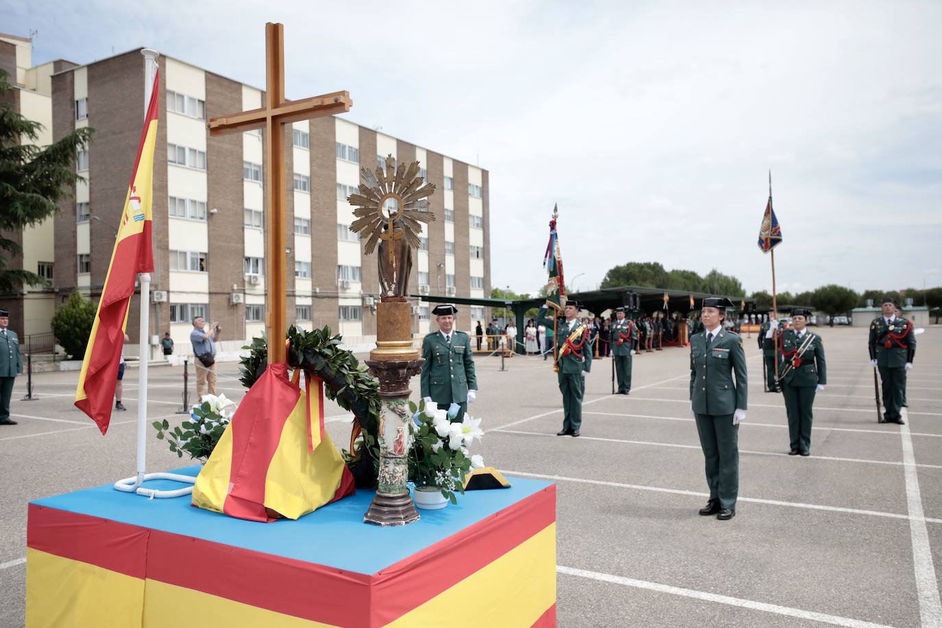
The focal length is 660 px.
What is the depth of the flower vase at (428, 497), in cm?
327.1
